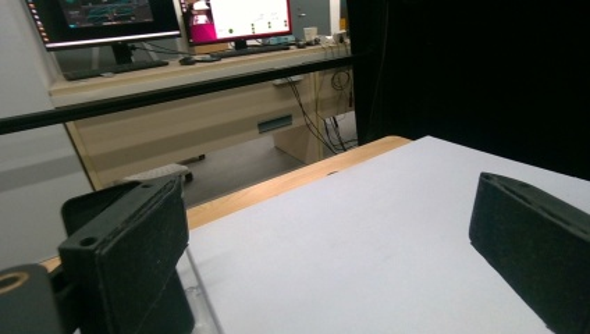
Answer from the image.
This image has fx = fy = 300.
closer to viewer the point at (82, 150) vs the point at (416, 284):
point at (416, 284)
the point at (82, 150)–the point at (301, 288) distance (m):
1.270
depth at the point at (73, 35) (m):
1.398
